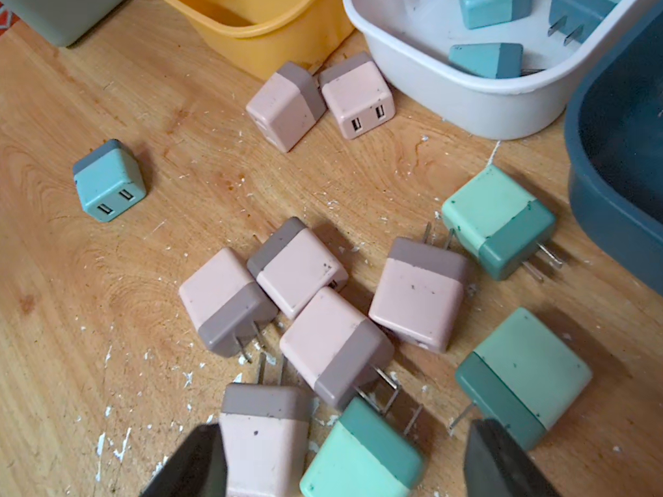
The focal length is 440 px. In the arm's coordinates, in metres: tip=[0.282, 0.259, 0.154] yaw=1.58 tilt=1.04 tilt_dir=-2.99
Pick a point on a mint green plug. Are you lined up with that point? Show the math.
Mint green plug: pixel (364, 472)
Where the gripper would land if it went straight down: (410, 468)
Error right in the picture: about -0.020 m
Error up in the picture: about -0.001 m
Picture right, in the arm's axes = (cos(yaw), sin(yaw)) = (cos(1.58), sin(1.58)) = (-0.009, 1.000)
Picture up, in the arm's axes = (-sin(yaw), cos(yaw)) = (-1.000, -0.009)
Move = error right * picture right + error up * picture up = -0.020 * (-0.009, 1.000) + (-0.001) * (-1.000, -0.009) = (0.001, -0.020) m
Target = tip + move = (0.282, 0.259) + (0.001, -0.020) = (0.283, 0.239) m
Distance to move = sqrt(0.001^2 + (-0.020)^2) = 0.02002 m
Lined up (within 0.02 m)? 0.02002 >= 0.02, so no
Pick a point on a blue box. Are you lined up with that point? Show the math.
Blue box: pixel (108, 179)
Where the gripper would land if it went straight down: (410, 468)
Error right in the picture: about -0.208 m
Error up in the picture: about 0.171 m
Picture right, in the arm's axes = (cos(yaw), sin(yaw)) = (cos(1.58), sin(1.58)) = (-0.009, 1.000)
Picture up, in the arm's axes = (-sin(yaw), cos(yaw)) = (-1.000, -0.009)
Move = error right * picture right + error up * picture up = -0.208 * (-0.009, 1.000) + 0.171 * (-1.000, -0.009) = (-0.169, -0.210) m
Target = tip + move = (0.282, 0.259) + (-0.169, -0.210) = (0.113, 0.049) m
Distance to move = sqrt((-0.169)^2 + (-0.210)^2) = 0.270 m
Lined up (within 0.02 m)? 0.270 >= 0.02, so no
